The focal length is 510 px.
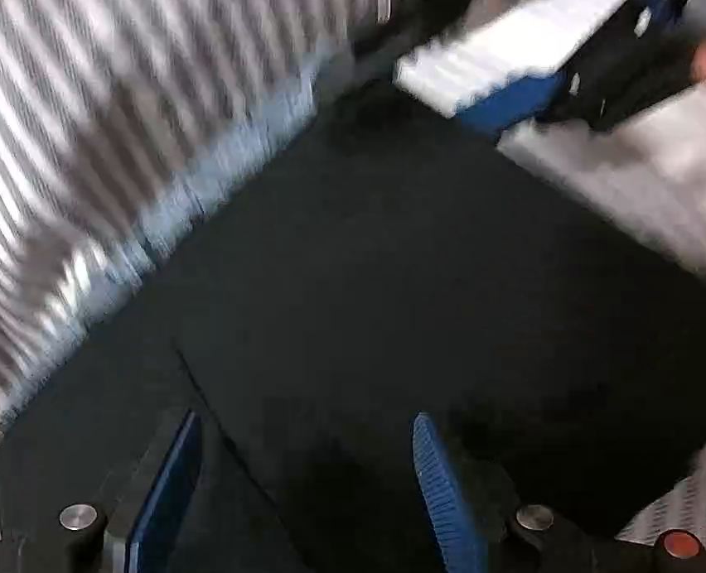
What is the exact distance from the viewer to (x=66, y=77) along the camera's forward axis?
7.57 inches

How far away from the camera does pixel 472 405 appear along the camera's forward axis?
13.1 centimetres

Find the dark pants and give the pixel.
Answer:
(411,318)

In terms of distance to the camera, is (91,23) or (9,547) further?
(91,23)

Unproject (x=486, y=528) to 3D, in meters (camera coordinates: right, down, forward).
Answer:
(0.023, 0.039, 0.074)

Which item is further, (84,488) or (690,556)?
(84,488)

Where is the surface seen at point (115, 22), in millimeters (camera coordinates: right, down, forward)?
(-103, -119, 187)

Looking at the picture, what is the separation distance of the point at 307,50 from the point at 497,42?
11.0 cm

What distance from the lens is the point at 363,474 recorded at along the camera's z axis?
0.130 meters

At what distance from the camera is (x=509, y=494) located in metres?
0.084

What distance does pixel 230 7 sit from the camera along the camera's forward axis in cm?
20.9

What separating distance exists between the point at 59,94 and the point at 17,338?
0.155 m

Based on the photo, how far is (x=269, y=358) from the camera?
15.3cm

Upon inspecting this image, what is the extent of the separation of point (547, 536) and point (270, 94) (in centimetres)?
24.5

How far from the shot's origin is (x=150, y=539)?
2.84 inches

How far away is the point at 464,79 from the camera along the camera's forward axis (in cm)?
25.4

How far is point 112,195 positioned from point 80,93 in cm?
6.1
